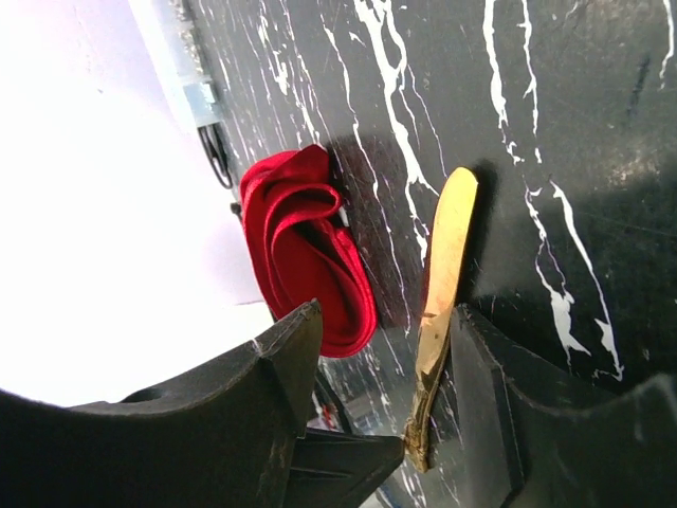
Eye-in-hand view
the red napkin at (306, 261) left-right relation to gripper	Left.
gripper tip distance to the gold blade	4.9 cm.
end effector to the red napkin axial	7.6 cm.
